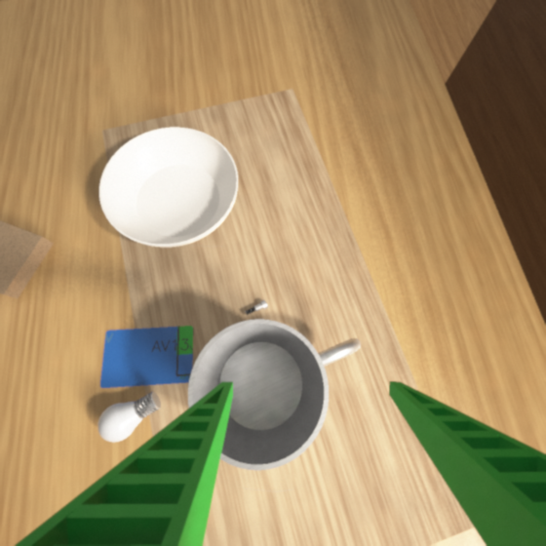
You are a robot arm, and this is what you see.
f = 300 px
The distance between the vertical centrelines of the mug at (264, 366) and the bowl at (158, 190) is 219 mm.
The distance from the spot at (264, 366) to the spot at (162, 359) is 99 mm.
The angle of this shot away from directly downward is 18 degrees.
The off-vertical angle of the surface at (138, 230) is 44 degrees.
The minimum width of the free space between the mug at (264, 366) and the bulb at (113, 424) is 46 mm.
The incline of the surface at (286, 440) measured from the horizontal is 86 degrees.
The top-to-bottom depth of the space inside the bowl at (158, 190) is 32 mm.
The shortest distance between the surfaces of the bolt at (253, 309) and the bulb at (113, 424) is 108 mm.
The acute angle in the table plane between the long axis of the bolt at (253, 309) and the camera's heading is 61 degrees.
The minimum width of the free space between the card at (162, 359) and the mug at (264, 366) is 24 mm.
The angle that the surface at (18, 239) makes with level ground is 0 degrees.
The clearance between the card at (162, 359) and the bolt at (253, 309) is 54 mm.
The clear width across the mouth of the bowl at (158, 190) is 138 mm.
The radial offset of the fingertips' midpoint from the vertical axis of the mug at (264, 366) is 24 mm.
